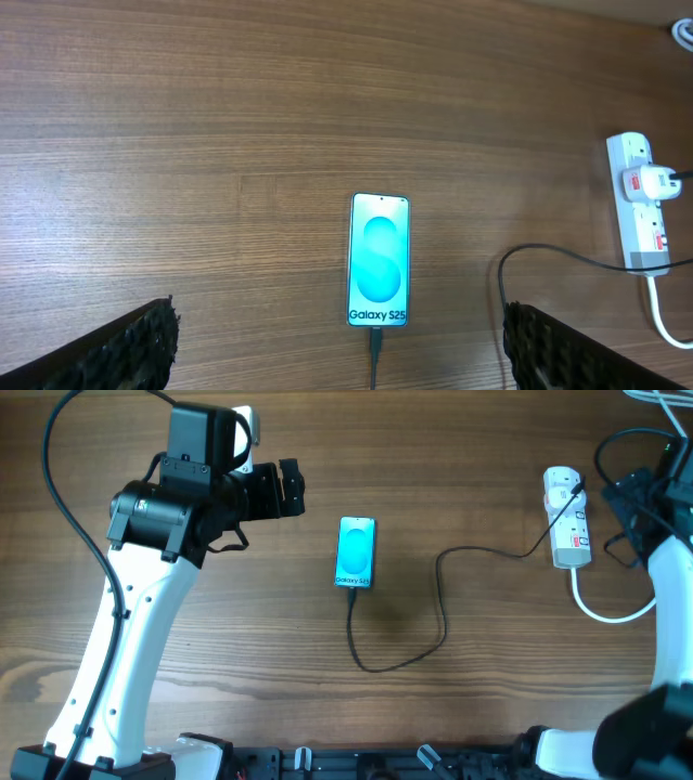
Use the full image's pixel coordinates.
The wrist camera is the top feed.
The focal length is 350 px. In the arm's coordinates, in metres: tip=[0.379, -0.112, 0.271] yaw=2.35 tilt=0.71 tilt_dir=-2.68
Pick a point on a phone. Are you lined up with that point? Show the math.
Phone: at (378, 262)
Where the gripper would land if it went straight down: (274, 283)
Gap right in the image ≈ 0.112 m
Gap up in the image ≈ 0.023 m
Image right, in the arm's axes = (cos(yaw), sin(yaw)) = (cos(2.35), sin(2.35)) = (-0.703, 0.711)
Image up, in the arm's axes = (-sin(yaw), cos(yaw)) = (-0.711, -0.703)
Move = gap right × image right + gap up × image up = 0.112 × (-0.703, 0.711) + 0.023 × (-0.711, -0.703) = (-0.095, 0.063) m
Target = tip + move = (0.379, -0.112) + (-0.095, 0.063) = (0.284, -0.049) m
Length of the move = √((-0.095)² + 0.063²) = 0.114 m
Lined up (within 0.02 m)? 0.114 ≥ 0.02, so no
